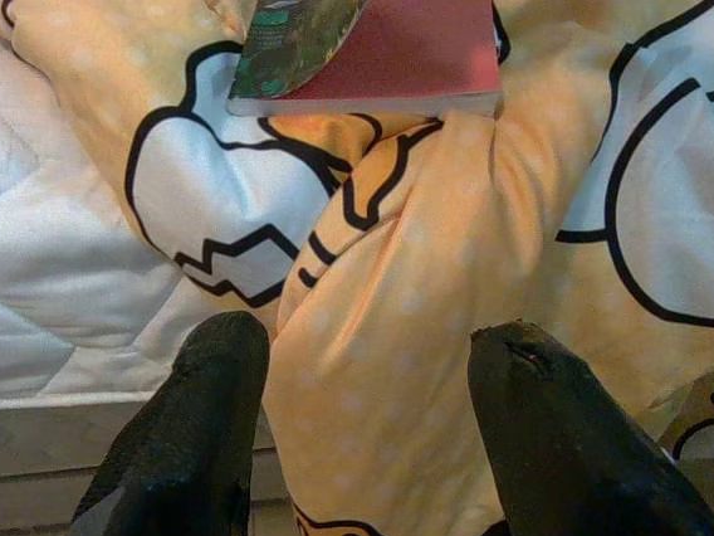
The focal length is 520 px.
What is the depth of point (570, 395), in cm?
7.2
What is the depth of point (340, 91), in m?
0.258
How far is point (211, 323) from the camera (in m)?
0.095
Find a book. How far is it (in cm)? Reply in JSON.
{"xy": [399, 55], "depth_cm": 26.5}
